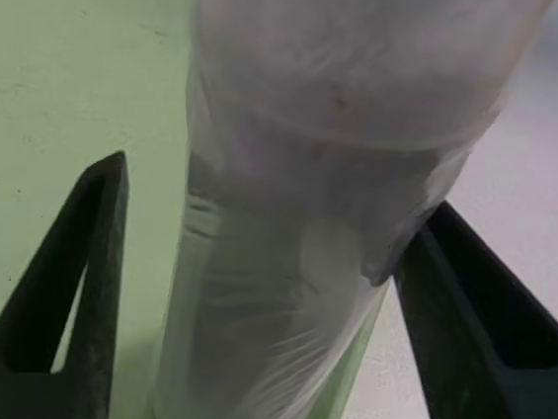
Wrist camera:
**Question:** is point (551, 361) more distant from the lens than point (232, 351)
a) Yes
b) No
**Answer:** b

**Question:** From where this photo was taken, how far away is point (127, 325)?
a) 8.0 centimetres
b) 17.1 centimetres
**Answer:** b

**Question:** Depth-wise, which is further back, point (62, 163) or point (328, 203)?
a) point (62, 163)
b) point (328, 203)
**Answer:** a

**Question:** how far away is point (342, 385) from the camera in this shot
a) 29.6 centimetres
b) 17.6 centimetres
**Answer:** b

